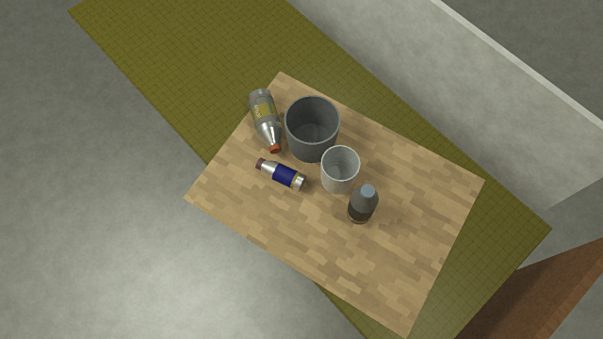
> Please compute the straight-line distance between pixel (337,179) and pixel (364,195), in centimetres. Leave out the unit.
18.9
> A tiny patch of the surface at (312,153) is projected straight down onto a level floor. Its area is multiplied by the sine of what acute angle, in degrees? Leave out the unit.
3
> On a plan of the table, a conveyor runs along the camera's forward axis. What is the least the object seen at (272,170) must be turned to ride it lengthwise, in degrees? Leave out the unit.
63
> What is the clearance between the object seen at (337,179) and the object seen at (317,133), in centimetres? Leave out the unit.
1.2
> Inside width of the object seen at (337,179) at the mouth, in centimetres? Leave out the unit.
8.5
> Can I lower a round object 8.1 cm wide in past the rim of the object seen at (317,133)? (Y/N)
Y.
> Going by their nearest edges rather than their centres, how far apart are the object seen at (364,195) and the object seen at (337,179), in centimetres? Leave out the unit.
2.4
